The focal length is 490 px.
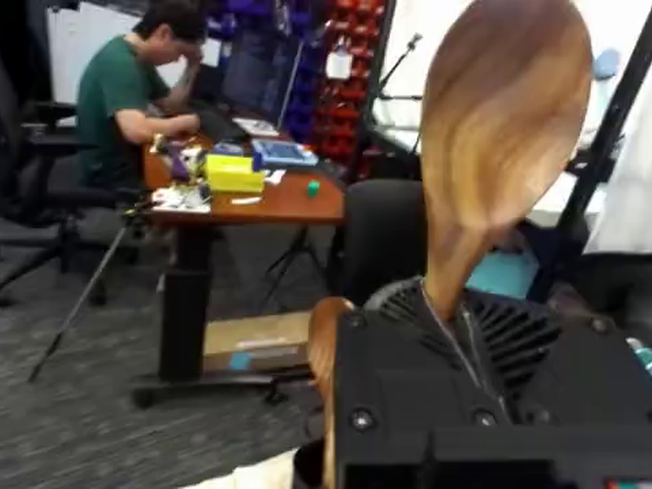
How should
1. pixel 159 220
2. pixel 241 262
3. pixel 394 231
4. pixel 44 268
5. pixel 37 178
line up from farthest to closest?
pixel 241 262 > pixel 44 268 > pixel 37 178 > pixel 394 231 > pixel 159 220

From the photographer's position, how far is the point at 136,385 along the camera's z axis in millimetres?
1670

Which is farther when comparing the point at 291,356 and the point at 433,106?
the point at 291,356

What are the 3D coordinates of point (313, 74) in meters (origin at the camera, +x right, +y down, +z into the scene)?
(-0.096, -1.267, 3.693)

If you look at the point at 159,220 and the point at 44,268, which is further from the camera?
the point at 44,268

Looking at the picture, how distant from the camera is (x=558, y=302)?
197.8 cm

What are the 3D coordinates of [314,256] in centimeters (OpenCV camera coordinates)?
(-5.7, 5.7, 245.4)

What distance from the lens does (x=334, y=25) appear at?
3.56 metres

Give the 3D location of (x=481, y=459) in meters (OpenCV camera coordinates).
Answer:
(0.032, 0.044, 0.102)

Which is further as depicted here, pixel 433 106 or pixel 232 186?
pixel 232 186

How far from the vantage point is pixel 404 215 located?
1573 mm

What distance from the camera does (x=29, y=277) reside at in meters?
2.28

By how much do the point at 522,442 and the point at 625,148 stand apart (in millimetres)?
1561

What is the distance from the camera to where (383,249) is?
1529mm

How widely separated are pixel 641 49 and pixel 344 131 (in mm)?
2829

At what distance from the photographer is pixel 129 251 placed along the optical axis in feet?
8.43

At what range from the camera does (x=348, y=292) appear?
1528 mm

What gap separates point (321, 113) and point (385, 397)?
385.6cm

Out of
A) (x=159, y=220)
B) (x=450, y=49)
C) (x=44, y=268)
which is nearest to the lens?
(x=450, y=49)

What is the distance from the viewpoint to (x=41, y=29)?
9.501 ft

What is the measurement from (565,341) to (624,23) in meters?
2.21

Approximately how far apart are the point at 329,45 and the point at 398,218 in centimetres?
248.2

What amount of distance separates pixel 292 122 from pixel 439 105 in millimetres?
3765
